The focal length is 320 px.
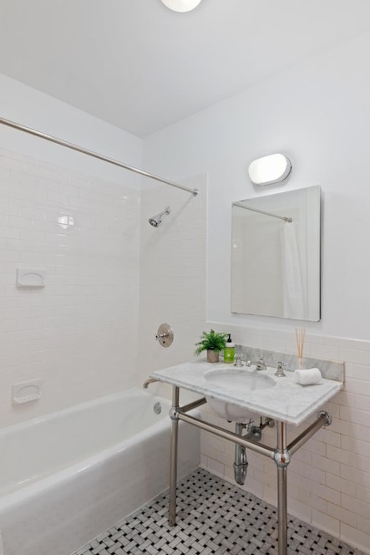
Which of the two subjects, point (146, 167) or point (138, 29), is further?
point (146, 167)

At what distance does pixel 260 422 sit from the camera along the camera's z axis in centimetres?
159

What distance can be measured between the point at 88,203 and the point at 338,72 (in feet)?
5.61

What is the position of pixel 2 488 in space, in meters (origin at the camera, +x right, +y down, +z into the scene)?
(-1.03, 1.20, 1.77)

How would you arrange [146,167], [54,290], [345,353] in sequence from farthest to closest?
[146,167] > [54,290] > [345,353]

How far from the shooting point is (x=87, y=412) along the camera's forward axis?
2.23m

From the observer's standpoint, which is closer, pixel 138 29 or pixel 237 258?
pixel 138 29

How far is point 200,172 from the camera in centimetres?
224

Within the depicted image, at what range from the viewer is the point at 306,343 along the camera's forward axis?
63.4 inches

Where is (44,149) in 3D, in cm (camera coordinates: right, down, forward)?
(-88, -80, 222)

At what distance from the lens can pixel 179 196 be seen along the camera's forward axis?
94.0 inches

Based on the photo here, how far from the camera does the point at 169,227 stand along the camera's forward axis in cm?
244

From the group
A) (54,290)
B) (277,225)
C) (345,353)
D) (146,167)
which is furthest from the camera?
(146,167)

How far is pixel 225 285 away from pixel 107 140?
1450 millimetres

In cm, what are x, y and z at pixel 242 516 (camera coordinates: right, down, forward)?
(32, 132, 160)

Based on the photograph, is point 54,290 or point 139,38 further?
point 54,290

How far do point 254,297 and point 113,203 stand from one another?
1354mm

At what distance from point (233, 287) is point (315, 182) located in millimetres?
739

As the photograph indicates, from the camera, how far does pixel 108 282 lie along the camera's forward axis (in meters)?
2.51

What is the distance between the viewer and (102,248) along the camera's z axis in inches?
97.5

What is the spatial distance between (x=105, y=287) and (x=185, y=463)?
138cm

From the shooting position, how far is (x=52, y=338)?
7.12 ft

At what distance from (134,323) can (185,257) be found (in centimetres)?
75
